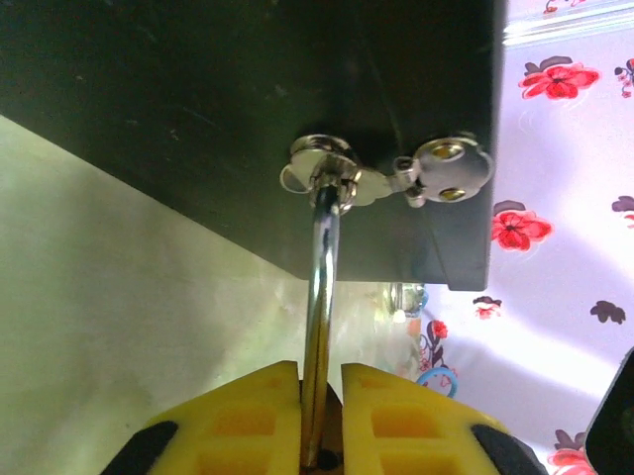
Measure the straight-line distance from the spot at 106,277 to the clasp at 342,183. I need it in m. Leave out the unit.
0.062

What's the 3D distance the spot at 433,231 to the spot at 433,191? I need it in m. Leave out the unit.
0.032

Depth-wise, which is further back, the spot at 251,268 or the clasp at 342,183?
spot at 251,268

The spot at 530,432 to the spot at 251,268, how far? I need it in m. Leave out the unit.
0.604

